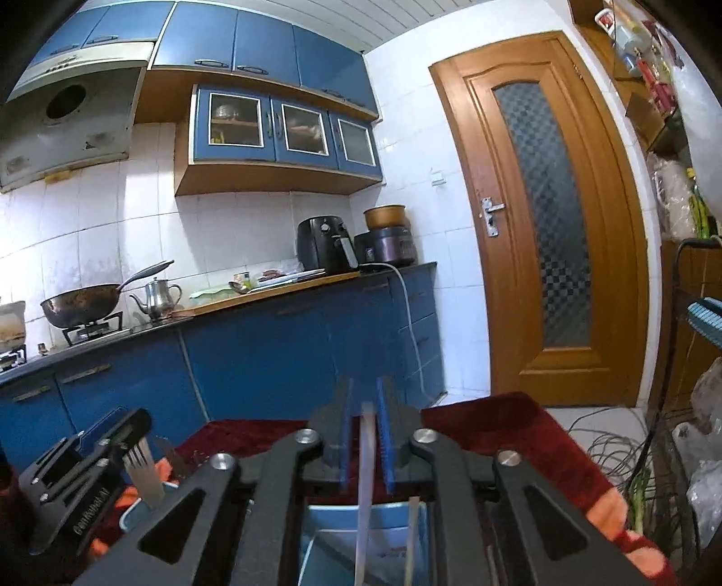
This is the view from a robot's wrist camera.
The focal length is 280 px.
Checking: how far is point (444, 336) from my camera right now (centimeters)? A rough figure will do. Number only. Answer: 152
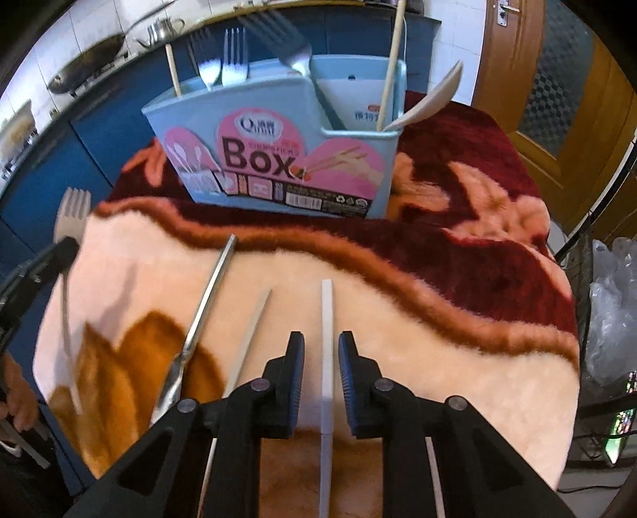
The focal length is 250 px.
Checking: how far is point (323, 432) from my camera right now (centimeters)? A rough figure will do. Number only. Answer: 11
